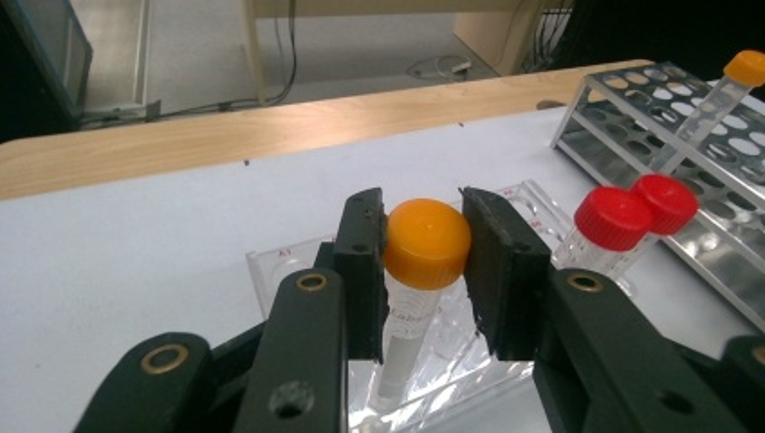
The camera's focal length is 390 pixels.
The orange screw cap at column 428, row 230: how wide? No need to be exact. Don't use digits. Two centimetres
